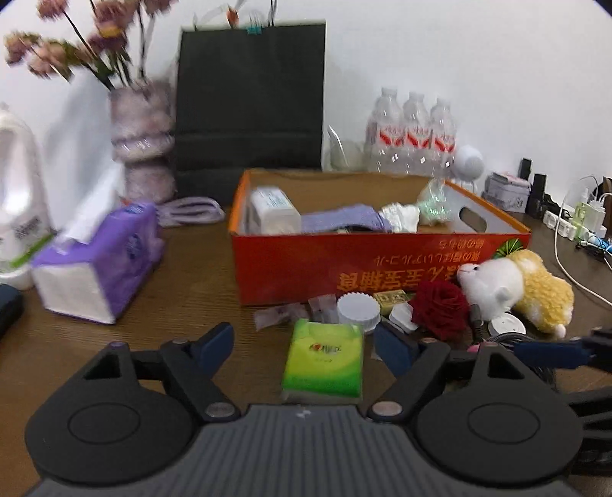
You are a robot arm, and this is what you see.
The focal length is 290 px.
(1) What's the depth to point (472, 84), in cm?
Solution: 49.0 cm
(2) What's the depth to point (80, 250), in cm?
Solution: 18.6 cm
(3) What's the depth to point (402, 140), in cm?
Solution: 51.0 cm
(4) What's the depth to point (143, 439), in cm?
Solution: 4.3 cm
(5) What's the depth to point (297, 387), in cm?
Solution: 16.0 cm
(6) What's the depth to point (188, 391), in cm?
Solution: 6.5 cm
